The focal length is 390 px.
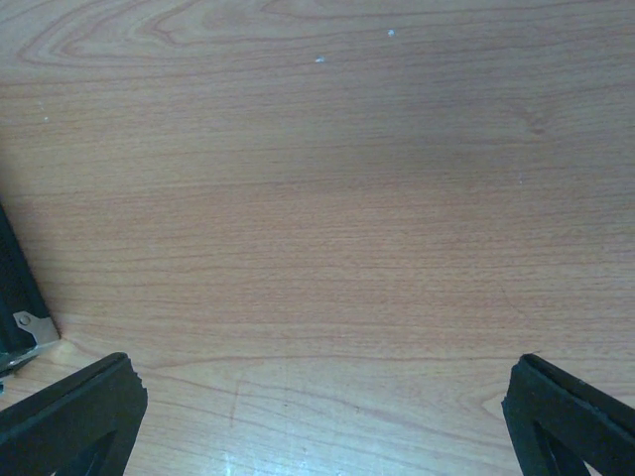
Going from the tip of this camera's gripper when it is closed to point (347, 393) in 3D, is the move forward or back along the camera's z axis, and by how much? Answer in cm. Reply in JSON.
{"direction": "forward", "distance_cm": 8.6}

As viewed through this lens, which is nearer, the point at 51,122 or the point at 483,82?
the point at 483,82

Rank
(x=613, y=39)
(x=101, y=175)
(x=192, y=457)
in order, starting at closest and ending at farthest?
(x=613, y=39), (x=192, y=457), (x=101, y=175)

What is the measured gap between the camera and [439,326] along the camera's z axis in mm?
171

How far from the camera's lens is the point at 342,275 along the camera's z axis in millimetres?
184

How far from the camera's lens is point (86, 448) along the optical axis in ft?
0.25

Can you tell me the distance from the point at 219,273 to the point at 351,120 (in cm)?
10.1

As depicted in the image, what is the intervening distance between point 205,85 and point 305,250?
0.345ft

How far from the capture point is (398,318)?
0.578 ft

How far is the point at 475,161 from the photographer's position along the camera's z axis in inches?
6.71

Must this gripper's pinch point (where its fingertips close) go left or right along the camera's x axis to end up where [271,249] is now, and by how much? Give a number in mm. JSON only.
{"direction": "left", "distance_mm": 24}

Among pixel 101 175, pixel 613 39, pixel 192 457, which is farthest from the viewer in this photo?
pixel 101 175

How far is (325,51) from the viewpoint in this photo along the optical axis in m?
0.19

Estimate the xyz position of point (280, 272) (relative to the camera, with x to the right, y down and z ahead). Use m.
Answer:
(-0.019, 0.017, 0.192)

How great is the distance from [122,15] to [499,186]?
0.23 metres

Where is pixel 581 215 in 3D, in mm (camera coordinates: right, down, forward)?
(109, -9, 158)

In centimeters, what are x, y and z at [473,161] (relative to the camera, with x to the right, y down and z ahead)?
(6.9, -3.4, 17.1)

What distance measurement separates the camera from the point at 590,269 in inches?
6.17

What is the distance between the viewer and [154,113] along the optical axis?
0.710 ft

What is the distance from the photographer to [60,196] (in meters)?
0.23

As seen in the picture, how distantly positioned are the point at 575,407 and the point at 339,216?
129mm

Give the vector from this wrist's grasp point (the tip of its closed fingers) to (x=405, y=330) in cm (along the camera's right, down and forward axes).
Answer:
(3.8, 0.8, 8.0)

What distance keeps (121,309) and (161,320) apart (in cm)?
2.7

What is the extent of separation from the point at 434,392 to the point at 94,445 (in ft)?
0.45

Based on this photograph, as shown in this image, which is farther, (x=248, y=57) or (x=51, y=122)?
(x=51, y=122)

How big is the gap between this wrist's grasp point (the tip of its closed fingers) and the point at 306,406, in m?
0.10
